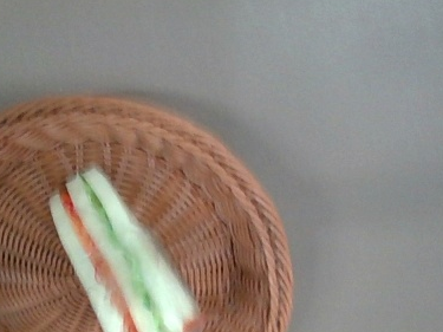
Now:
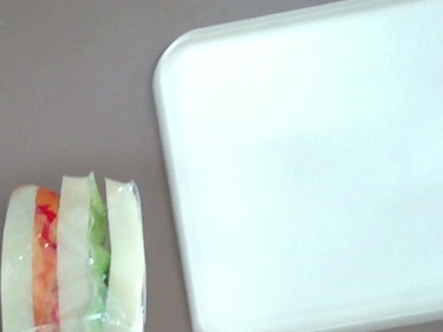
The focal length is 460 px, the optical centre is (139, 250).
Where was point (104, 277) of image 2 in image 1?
moved
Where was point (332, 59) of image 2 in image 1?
out of view
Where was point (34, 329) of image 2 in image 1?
moved
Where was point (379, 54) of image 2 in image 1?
out of view
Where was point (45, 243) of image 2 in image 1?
moved
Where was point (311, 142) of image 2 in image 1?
out of view
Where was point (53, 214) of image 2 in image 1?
moved
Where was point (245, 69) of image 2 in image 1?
out of view
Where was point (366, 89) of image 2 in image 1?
out of view
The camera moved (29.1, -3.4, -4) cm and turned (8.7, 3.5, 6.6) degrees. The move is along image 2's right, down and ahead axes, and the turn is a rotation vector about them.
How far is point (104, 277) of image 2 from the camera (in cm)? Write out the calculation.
Same point in image 1: it moved, so can't triangulate
Depth by eye ≈ 14.5 cm
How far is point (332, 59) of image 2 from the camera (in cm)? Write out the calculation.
Same point in image 1: out of view, so can't triangulate
Depth by eye ≈ 35.5 cm
